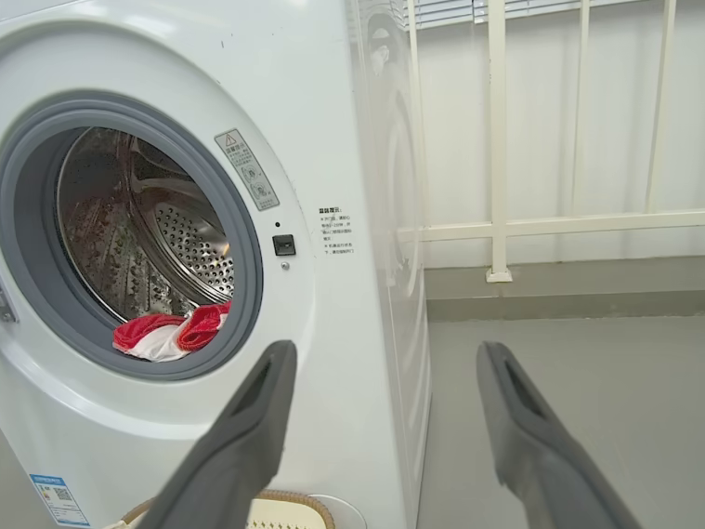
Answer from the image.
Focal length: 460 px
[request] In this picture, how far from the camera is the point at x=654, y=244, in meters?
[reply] 1.427
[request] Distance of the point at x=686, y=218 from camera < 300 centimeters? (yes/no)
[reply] yes
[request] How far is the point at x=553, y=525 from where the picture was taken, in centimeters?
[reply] 6.1
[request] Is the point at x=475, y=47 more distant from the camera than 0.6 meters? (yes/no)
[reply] yes
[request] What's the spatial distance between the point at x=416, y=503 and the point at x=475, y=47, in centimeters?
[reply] 125.7
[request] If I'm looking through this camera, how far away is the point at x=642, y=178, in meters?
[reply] 1.360
